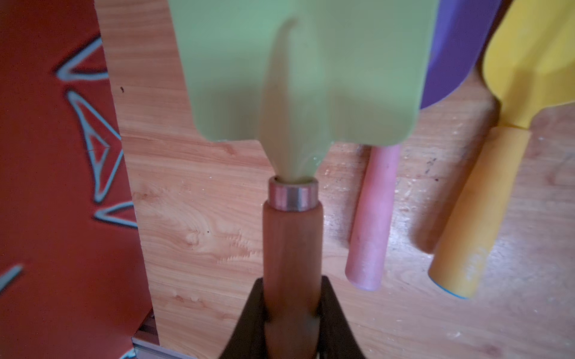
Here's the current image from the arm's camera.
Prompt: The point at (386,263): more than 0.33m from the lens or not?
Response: no

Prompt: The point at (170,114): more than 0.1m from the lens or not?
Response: yes

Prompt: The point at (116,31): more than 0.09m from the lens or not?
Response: yes

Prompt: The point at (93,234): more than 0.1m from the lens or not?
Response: yes

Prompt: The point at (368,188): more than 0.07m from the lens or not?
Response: yes

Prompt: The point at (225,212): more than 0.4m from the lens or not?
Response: no

